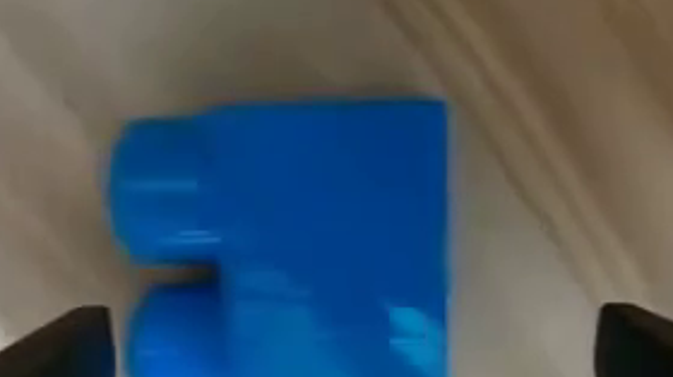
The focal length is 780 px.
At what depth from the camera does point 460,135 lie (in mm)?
159

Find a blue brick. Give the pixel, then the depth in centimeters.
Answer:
(296, 279), 13.1 centimeters

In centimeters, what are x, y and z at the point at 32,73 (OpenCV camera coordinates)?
(-6.2, -2.3, 15.5)

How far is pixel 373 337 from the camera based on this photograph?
13.2cm

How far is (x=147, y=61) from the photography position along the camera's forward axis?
15.5cm

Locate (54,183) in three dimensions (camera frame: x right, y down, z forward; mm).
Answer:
(-59, -1, 159)

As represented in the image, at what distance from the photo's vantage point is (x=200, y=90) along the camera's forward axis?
0.513ft

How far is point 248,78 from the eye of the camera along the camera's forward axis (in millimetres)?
156

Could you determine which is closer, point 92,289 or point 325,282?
point 325,282

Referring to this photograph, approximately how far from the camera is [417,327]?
0.132m

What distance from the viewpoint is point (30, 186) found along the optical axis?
0.521 ft

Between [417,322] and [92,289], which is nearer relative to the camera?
[417,322]

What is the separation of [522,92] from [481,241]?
0.102 ft

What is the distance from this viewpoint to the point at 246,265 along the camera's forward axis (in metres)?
0.131

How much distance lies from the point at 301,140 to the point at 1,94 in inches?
2.73

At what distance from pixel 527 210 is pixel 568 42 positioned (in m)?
0.034
